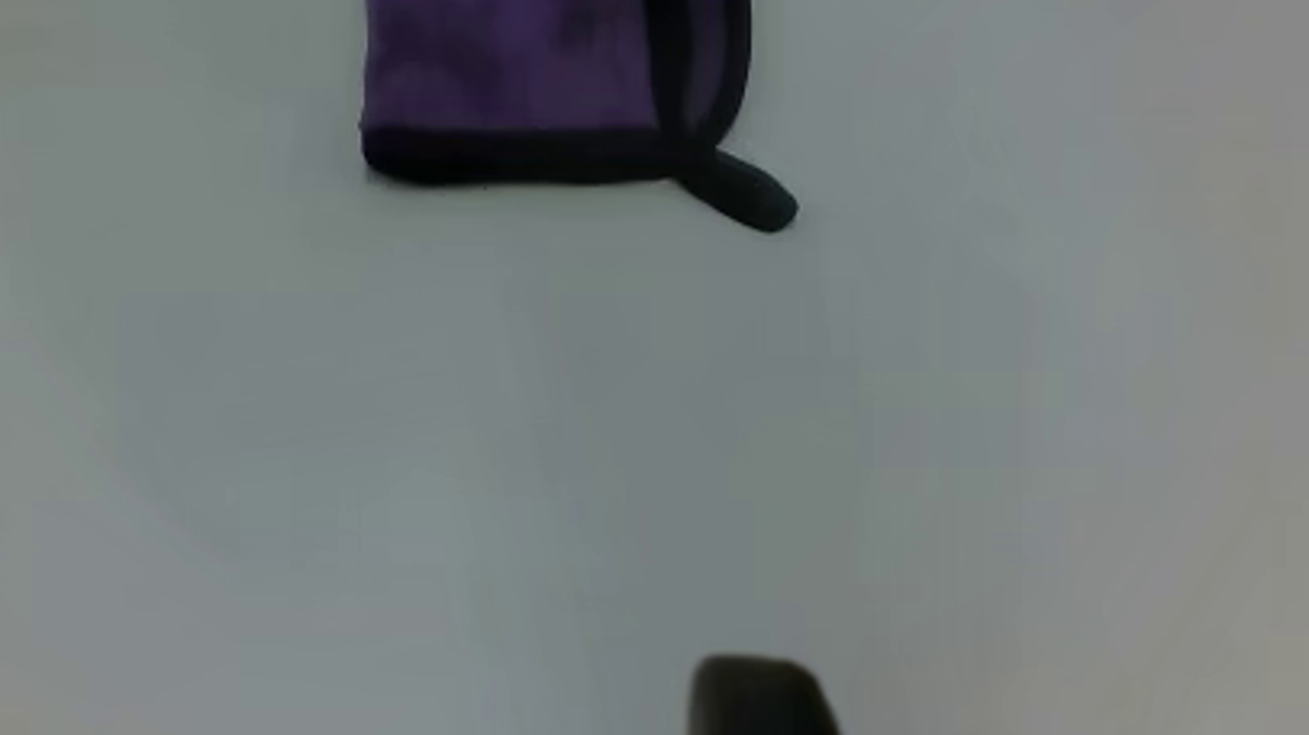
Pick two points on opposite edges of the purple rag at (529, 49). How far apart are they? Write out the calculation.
Real size ~ 11.6 cm
Edge pixels: (366, 47), (750, 53)
Apparent size = sqrt((750 - 366)**2 + (53 - 47)**2) = 384 px
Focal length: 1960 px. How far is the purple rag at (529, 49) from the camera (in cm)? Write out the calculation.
Depth = focal length * real size / apparent size = 1960 * 11.6 / 384 = 59.2 cm
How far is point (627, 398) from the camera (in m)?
0.536
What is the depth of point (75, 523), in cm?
51.8
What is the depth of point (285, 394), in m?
0.538
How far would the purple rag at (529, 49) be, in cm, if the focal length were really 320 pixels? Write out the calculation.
Depth = focal length * real size / apparent size = 320 * 11.6 / 384 = 9.7 cm
